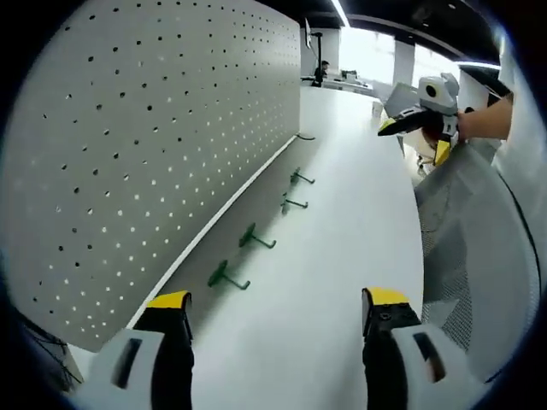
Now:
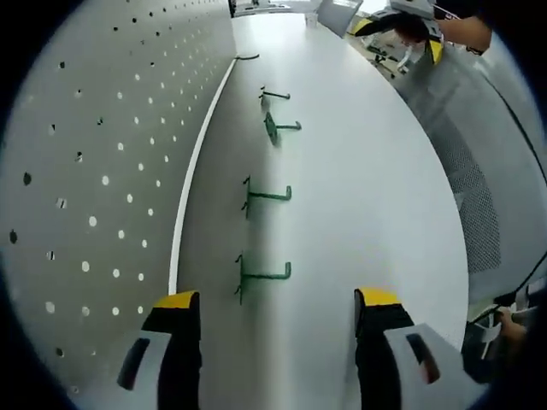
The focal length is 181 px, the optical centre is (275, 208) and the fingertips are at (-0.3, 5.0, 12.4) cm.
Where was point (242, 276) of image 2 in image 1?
[220, 274]
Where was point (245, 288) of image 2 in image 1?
[218, 281]
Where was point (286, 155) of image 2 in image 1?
[287, 222]
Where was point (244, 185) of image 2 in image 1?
[250, 227]
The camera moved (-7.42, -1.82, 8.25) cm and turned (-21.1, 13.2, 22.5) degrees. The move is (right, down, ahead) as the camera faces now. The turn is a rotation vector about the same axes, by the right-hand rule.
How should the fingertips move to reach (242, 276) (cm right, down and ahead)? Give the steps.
Same point in image 1: (220, 274)
Lens distortion: small
With the camera's turn undone = (220, 274) rotated by (21.1, -13.2, -22.5) degrees = (196, 232)
Disparity in x = 196 - 242 = -46 px
Pixels from centre = 196 - 275 = -79 px
Depth = (focal length * move right - pixels from centre * move ahead) / disparity = (181 * (-7.42) - (-79) * 8.25) / (-46) = (-1343.02 - (-651.75)) / (-46) = -691.27 / (-46) = 15.0 cm
Right of the camera: about -3.0 cm
Down from the camera: about 6.0 cm
From the fingertips = (right, down, depth) - fingertips = (-3.0, 6.0, 15.0) - (-0.3, 5.0, 12.4) = (-2.7, 1.0, 2.6) cm
Between the fingers? no
